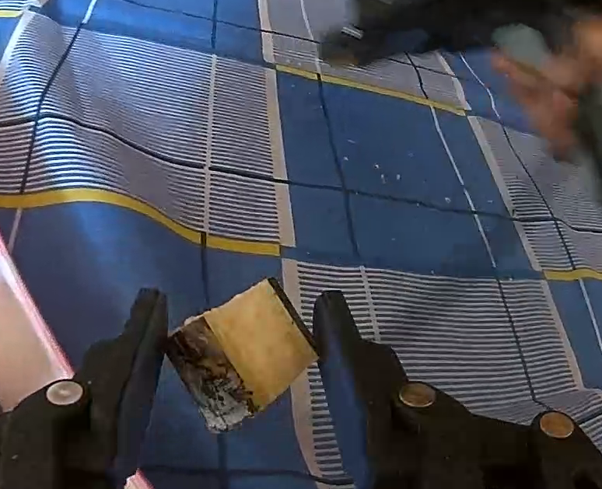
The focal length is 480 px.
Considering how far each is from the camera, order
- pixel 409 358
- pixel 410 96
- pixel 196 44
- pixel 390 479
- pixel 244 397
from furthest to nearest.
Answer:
pixel 410 96
pixel 196 44
pixel 409 358
pixel 244 397
pixel 390 479

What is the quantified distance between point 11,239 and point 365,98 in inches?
10.04

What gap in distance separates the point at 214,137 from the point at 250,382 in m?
0.185

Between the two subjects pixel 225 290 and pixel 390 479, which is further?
pixel 225 290

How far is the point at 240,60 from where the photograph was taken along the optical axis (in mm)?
311

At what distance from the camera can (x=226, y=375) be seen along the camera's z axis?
103 mm

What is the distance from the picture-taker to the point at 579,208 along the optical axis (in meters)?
0.352

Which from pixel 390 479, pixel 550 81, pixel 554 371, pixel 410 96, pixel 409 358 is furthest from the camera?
pixel 410 96

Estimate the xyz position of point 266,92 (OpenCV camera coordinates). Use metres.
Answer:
(-0.022, -0.099, 0.301)

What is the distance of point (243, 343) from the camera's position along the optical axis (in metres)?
0.104

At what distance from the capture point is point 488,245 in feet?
0.940

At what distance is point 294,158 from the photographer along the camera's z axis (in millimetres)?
272

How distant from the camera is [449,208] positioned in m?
0.295

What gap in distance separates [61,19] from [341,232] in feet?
0.767

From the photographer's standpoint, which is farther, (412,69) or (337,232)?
(412,69)

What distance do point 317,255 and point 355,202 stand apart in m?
0.049

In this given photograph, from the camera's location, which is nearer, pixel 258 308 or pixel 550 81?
pixel 258 308

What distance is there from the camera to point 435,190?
0.988 ft

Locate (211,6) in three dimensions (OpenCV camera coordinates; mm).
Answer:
(-69, -189, 343)

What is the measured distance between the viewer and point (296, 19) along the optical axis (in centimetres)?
37.6

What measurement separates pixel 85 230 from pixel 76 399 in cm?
12.3

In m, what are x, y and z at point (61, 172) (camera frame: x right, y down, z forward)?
(-0.107, -0.030, 0.192)

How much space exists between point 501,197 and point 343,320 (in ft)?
0.850
